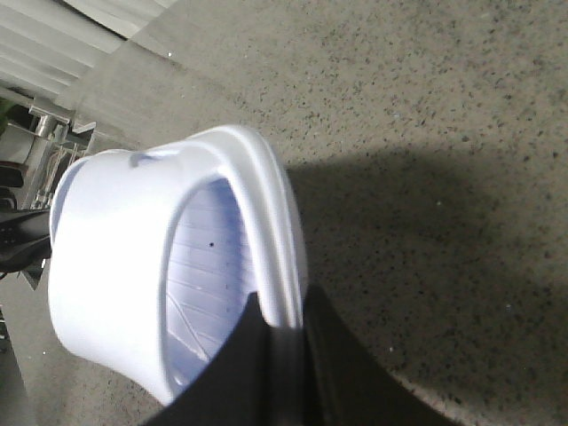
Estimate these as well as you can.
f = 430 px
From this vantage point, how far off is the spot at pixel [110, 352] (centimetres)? 13.9 cm.
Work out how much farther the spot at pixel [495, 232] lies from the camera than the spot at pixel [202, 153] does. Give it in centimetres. 5.1 cm.
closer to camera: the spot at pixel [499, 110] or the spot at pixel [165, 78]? The spot at pixel [499, 110].
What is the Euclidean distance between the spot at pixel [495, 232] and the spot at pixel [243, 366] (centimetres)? 13.7 cm.
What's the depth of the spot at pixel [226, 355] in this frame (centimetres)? 8.3 cm.
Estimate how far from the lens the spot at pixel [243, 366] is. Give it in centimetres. 7.8 cm.
